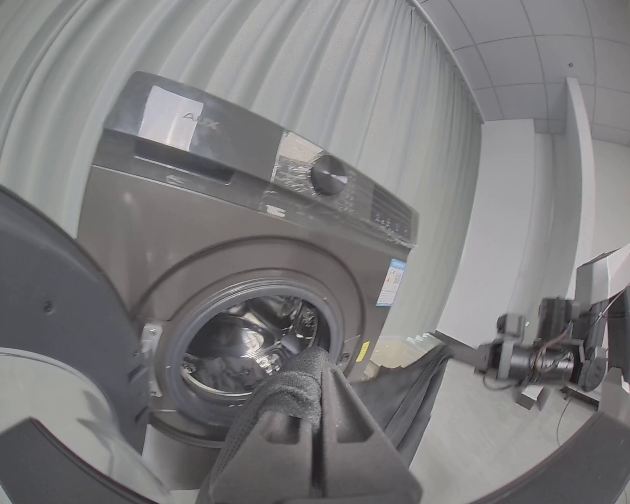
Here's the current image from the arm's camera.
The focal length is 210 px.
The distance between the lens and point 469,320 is 198.2 centimeters.
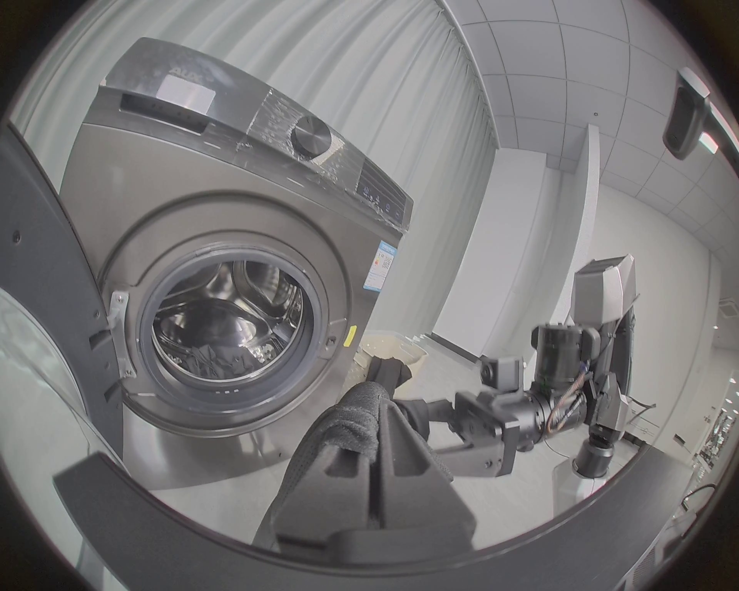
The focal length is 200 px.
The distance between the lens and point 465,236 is 228.5 centimeters.
